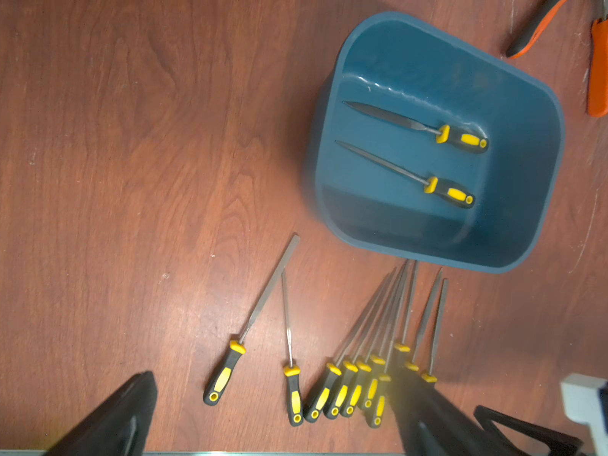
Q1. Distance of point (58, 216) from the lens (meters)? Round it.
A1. 0.19 m

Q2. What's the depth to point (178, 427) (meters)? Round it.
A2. 0.24 m

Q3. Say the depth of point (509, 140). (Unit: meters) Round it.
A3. 0.31 m

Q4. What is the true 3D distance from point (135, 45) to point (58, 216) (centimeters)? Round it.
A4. 15 cm

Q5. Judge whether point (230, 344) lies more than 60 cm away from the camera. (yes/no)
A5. No

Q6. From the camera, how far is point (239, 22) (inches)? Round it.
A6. 9 in

